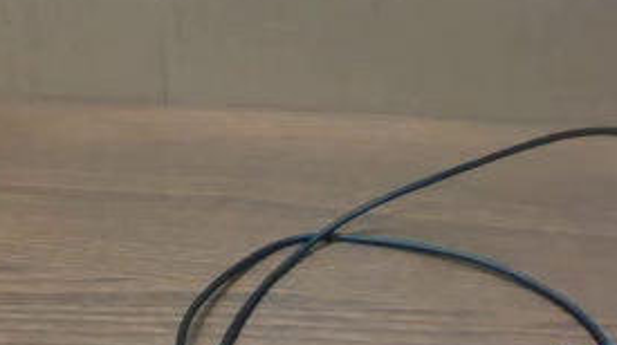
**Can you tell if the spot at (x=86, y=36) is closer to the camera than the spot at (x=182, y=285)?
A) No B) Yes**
A

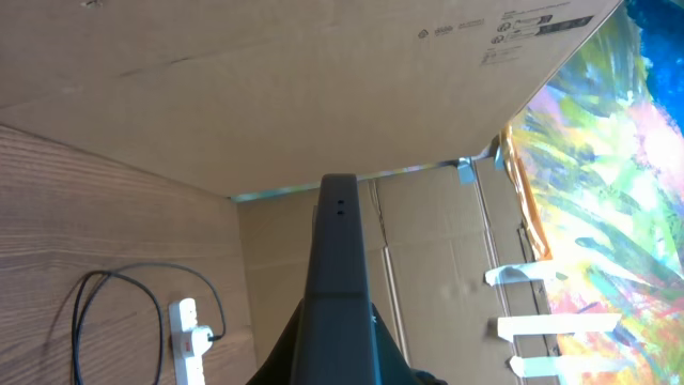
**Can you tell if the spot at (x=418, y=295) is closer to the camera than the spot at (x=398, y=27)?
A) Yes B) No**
B

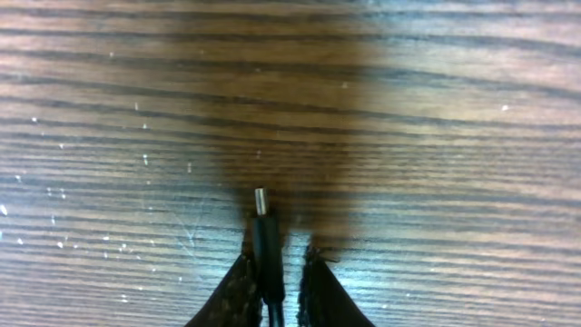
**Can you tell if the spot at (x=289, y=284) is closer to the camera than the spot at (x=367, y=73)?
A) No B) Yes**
A

